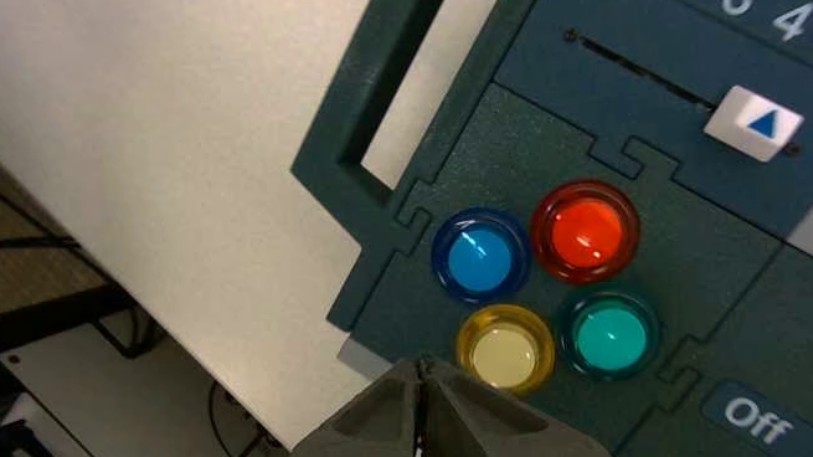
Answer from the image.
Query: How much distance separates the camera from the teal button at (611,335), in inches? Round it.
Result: roughly 6 in
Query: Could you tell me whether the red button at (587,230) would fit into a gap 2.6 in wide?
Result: yes
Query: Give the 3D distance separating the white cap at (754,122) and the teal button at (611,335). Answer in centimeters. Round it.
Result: roughly 7 cm
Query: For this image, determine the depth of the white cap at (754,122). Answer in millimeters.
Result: roughly 136 mm
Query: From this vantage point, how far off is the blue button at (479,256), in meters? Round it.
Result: roughly 0.17 m
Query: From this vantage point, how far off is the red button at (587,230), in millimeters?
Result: roughly 159 mm
